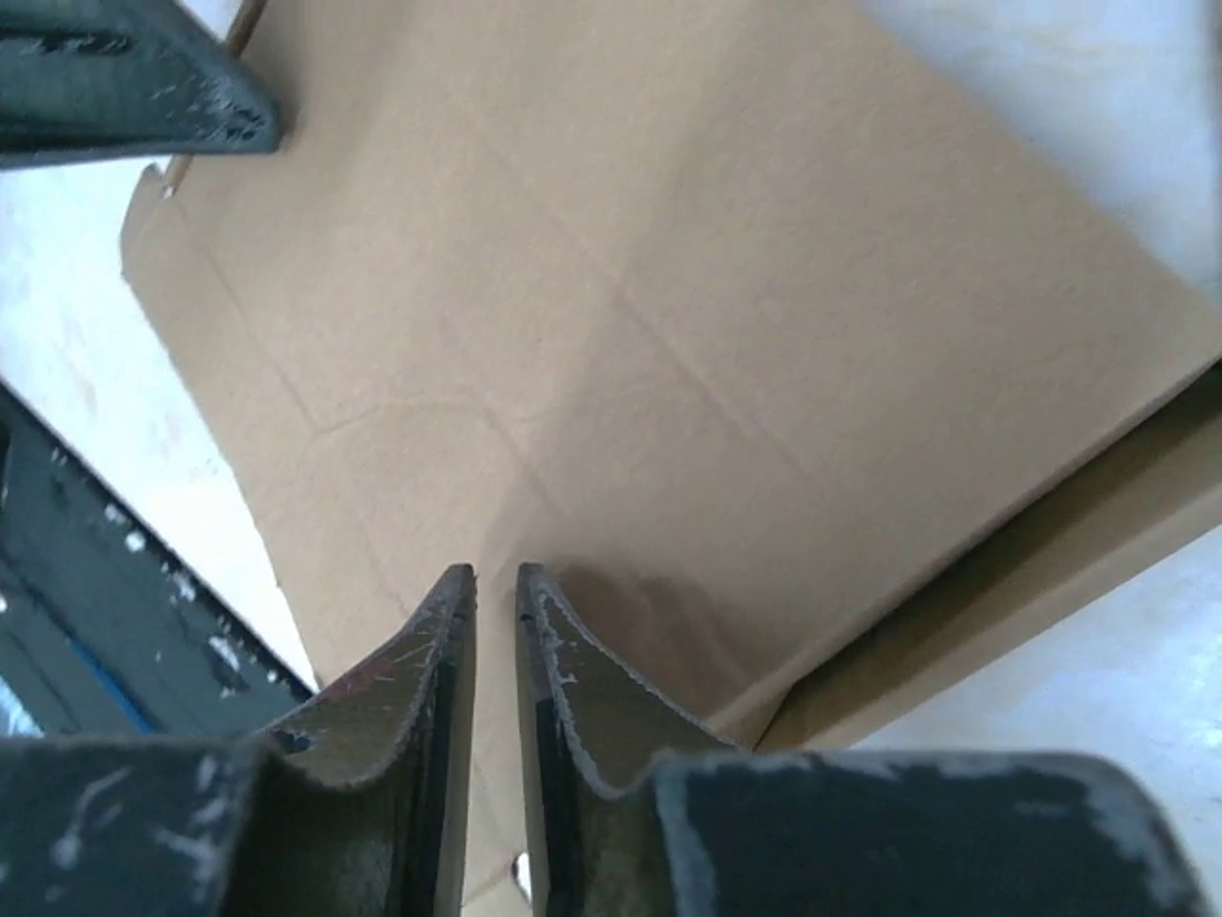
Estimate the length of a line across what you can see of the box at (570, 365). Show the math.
Physical size ≈ 16.8 cm
Opposite edges: (267, 543), (992, 118)
Size in the image = √((992 - 267)² + (543 - 118)²) = 840 px
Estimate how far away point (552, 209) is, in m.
0.156
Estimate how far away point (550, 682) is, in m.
0.092
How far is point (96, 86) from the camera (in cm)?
17.5
